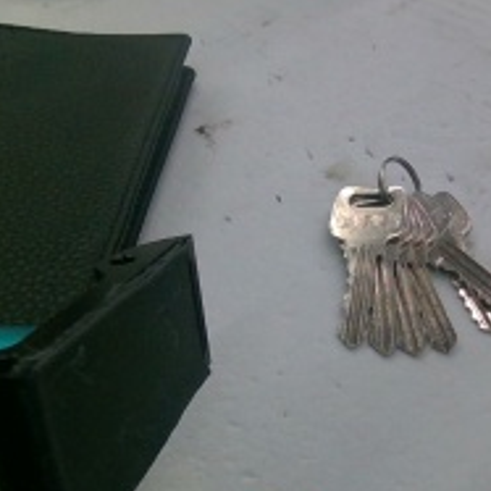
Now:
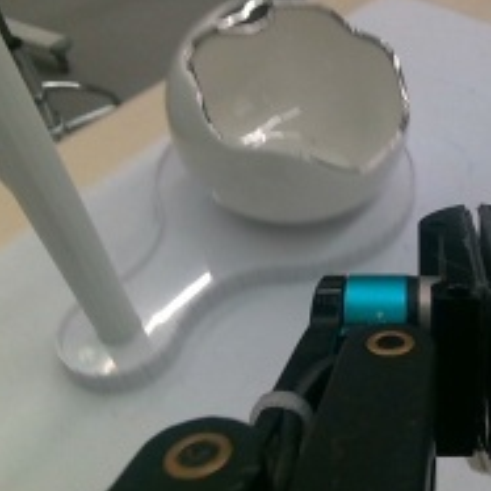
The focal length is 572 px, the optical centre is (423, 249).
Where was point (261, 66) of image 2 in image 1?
out of view
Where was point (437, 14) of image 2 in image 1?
out of view
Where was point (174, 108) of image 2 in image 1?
out of view
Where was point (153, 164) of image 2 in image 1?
out of view
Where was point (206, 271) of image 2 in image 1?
out of view
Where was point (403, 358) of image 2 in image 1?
on the gripper
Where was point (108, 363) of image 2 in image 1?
out of view
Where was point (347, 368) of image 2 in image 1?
on the gripper
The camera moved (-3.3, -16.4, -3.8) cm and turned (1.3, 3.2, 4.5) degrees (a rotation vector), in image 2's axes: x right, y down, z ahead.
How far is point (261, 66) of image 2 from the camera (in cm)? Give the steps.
Same point in image 1: out of view, so can't triangulate
Depth ≈ 34.0 cm
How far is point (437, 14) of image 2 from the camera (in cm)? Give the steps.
Same point in image 1: out of view, so can't triangulate
Depth ≈ 57.6 cm
